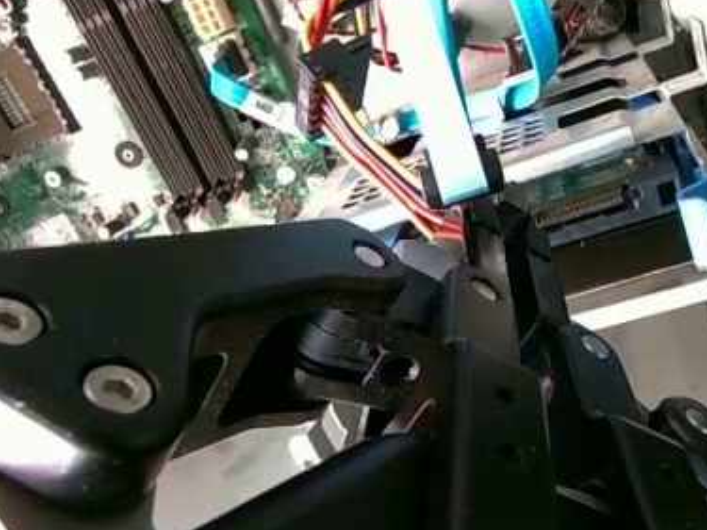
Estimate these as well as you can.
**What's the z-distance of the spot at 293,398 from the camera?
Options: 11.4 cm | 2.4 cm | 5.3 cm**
11.4 cm

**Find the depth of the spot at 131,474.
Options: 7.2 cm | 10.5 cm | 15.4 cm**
7.2 cm

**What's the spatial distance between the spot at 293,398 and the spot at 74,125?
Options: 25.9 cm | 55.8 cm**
25.9 cm

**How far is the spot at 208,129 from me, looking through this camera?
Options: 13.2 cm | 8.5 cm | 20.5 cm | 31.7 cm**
31.7 cm

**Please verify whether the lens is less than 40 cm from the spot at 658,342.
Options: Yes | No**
Yes

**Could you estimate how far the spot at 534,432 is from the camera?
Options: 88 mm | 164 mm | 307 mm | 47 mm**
88 mm

